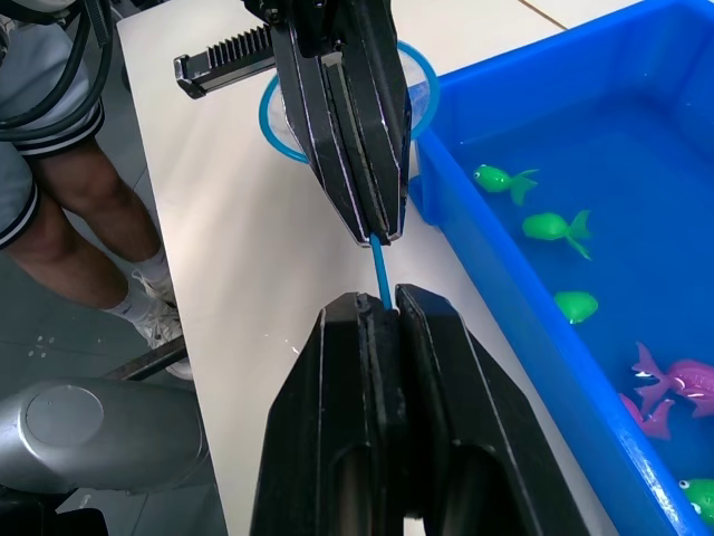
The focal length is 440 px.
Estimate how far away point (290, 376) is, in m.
0.067
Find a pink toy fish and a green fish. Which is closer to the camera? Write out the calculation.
Pink toy fish: at (653, 427), depth ≈ 19.1 cm
Green fish: at (547, 226), depth ≈ 24.8 cm
Compare the depths: 19.1 < 24.8
Closer to the camera: pink toy fish
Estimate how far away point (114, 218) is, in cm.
84.1
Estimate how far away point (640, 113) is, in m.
0.287
